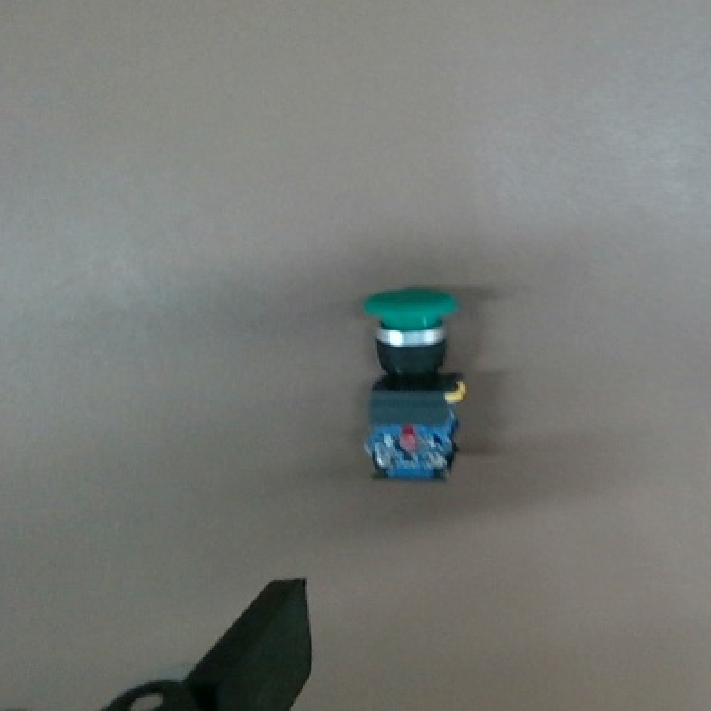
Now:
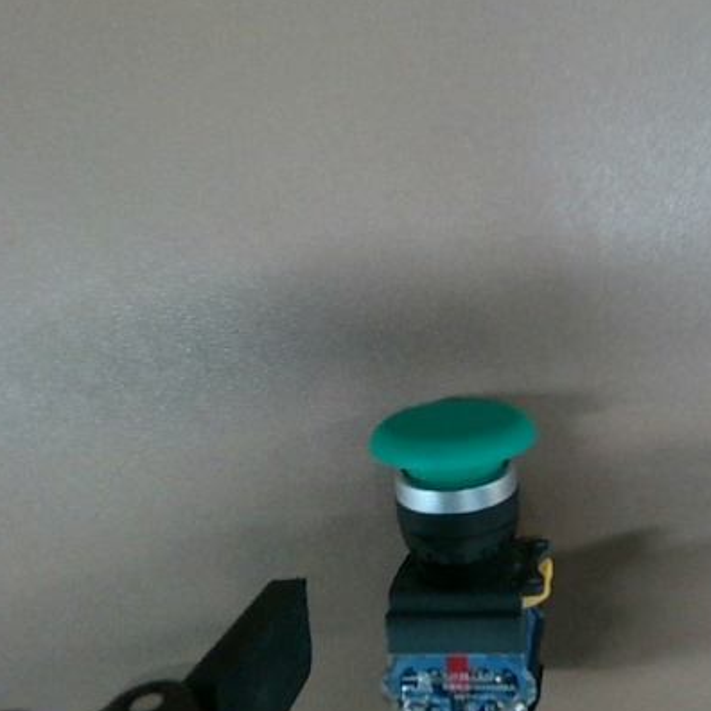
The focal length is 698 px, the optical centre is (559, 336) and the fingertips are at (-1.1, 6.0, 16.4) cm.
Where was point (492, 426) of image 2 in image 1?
[433, 299]
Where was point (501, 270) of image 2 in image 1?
[441, 214]
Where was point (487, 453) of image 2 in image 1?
[429, 312]
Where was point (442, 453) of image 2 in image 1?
[403, 310]
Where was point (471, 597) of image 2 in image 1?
[417, 393]
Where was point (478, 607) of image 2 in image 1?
[422, 400]
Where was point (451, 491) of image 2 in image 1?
[408, 331]
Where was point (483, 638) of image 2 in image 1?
[424, 417]
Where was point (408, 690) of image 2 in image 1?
[379, 446]
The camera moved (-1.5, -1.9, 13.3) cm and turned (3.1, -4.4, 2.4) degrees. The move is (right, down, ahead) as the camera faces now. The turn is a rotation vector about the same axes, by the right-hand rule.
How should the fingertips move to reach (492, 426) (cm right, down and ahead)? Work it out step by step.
Match in image 1: (433, 299)
Lens distortion: small
Corrected for the turn = (433, 299) rotated by (-3.1, 4.4, -2.4) degrees = (487, 341)
Disparity in y = 341 - 426 = -85 px
Pixels from centre = 341 - 336 = 5 px
Depth = (focal length * move down - pixels from centre * move ahead) / disparity = (698 * (-1.9) - 5 * 13.3) / (-85) = (-1326.2 - 66.5) / (-85) = -1392.7 / (-85) = 16.4 cm
Right of the camera = (x - centre x) * depth / focal length = (492 - 559) * 16.4 / 698 = -1.6 cm
Down from the camera = (y - centre y) * depth / focal length = (426 - 336) * 16.4 / 698 = 2.1 cm
Offset = (right, down, depth) - fingertips = (-1.6, 2.1, 16.4) - (-1.1, 6.0, 16.4) = (-0.5, -3.9, 0.0) cm
Between the fingers? no
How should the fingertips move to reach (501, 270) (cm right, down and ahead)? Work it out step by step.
Match in image 1: (441, 214)
Lens distortion: small, but the shift is too small to rely on once the turn is undone
Estimated depth: about 17.7 cm
Right of the camera = (x - centre x) * depth / focal length = (501 - 559) * 17.7 / 698 = -1.5 cm
Down from the camera = (y - centre y) * depth / focal length = (270 - 336) * 17.7 / 698 = -1.7 cm
Offset = (right, down, depth) - fingertips = (-1.5, -1.7, 17.7) - (-1.1, 6.0, 16.4) = (-0.4, -7.7, 1.3) cm
Between the fingers? no
